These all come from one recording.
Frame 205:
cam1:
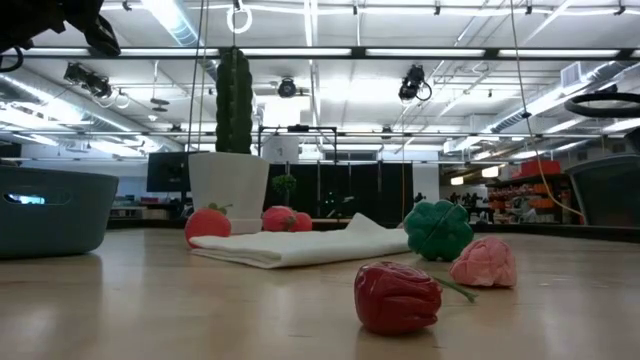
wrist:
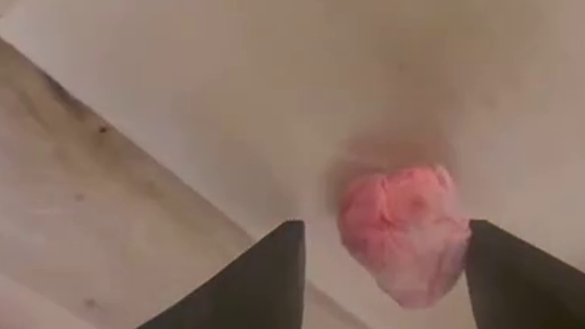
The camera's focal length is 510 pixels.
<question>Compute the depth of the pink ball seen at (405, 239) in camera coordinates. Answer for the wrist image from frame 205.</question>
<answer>0.110 m</answer>
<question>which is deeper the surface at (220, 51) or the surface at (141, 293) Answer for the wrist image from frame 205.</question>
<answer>The surface at (141, 293)</answer>
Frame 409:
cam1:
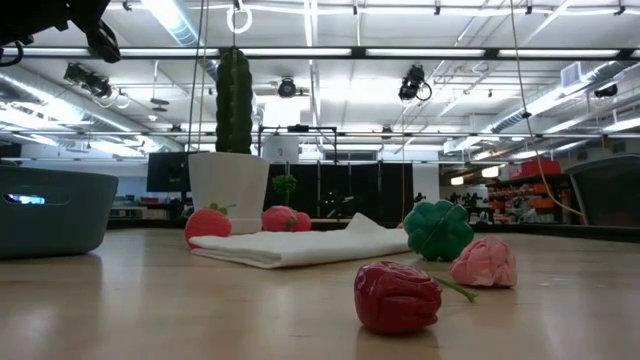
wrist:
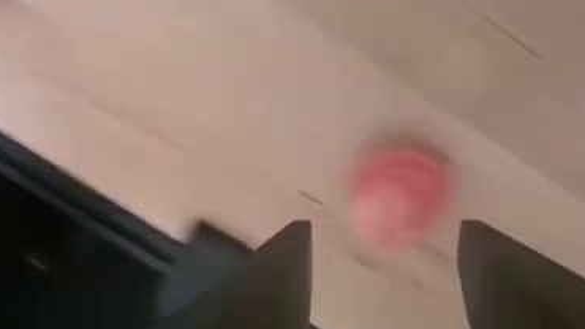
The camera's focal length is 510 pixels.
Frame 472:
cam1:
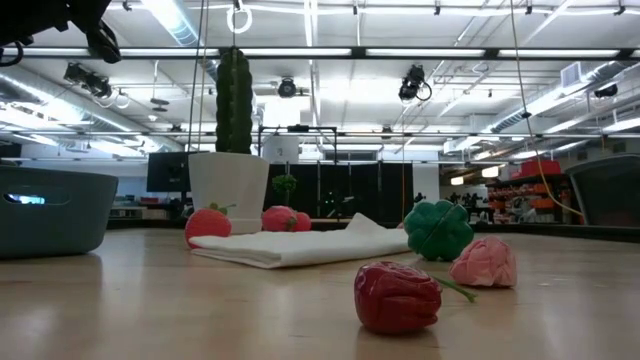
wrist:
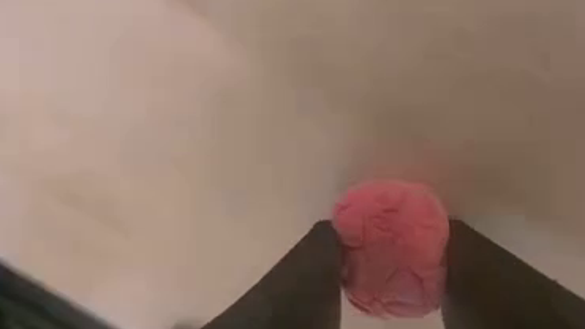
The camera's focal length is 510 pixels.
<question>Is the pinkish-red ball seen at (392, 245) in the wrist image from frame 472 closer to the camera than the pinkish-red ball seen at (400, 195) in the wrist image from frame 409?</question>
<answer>Yes</answer>
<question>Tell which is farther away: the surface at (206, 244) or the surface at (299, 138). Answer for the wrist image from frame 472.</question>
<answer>The surface at (206, 244)</answer>
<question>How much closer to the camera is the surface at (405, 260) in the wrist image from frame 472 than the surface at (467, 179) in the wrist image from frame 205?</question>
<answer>0.033 m</answer>
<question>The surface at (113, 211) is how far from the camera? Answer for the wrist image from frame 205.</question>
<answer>0.126 m</answer>
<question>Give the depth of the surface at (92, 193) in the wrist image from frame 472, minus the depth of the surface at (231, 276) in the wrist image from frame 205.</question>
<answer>0.055 m</answer>
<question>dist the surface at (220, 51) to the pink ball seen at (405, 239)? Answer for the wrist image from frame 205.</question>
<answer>0.056 m</answer>
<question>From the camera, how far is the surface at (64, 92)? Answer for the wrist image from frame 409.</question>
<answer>0.183 m</answer>
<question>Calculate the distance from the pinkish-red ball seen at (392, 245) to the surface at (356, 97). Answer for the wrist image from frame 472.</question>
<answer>0.030 m</answer>
